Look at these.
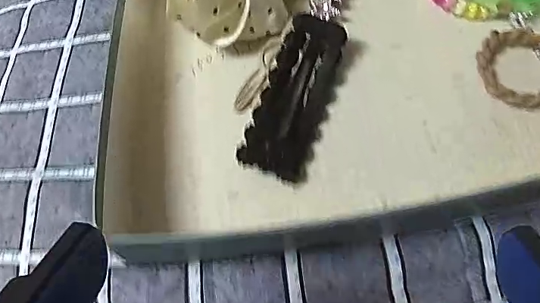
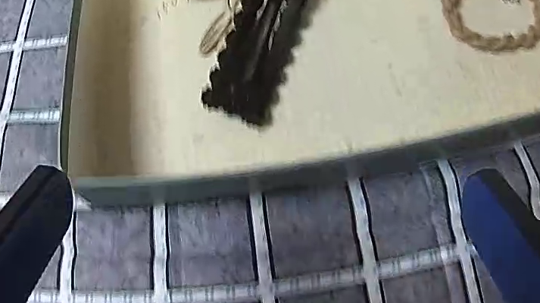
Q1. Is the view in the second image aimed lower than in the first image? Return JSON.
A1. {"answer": "yes"}

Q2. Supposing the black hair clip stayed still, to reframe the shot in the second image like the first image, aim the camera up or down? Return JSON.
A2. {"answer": "up"}

